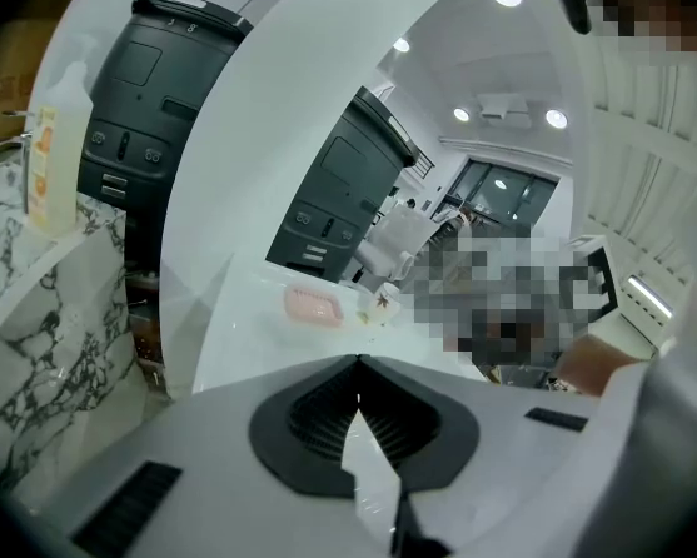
the point at column 459, row 120 depth (from camera) (mm)	4256
the point at column 340, row 419 depth (from camera) (mm)	87
the point at column 512, row 205 depth (from camera) (mm)	4158
